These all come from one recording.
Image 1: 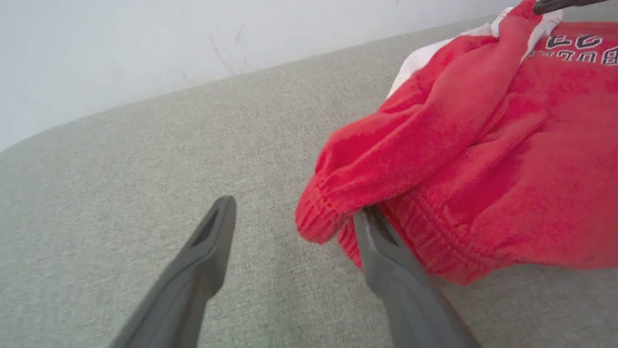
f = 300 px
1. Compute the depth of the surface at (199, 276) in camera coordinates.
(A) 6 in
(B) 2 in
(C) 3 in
C
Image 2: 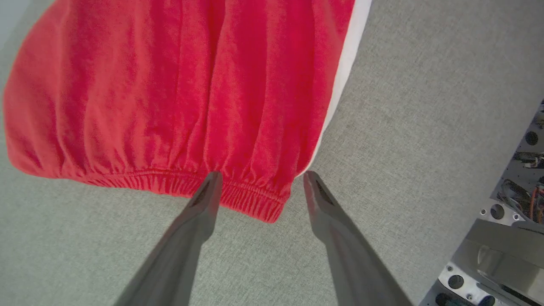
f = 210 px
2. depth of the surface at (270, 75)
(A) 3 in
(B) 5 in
B
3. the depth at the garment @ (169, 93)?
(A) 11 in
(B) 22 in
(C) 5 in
C
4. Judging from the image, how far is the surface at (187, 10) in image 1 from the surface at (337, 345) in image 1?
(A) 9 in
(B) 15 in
B
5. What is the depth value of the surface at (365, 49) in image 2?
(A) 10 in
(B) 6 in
B
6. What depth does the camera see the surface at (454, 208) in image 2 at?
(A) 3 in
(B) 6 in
B
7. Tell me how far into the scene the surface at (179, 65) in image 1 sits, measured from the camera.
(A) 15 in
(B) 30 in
A
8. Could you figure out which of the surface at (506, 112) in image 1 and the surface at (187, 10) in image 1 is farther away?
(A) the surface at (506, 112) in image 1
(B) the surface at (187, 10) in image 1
B
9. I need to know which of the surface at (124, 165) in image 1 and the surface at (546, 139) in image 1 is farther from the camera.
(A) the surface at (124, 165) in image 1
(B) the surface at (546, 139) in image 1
A
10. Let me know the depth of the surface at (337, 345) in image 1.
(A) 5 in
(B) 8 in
A
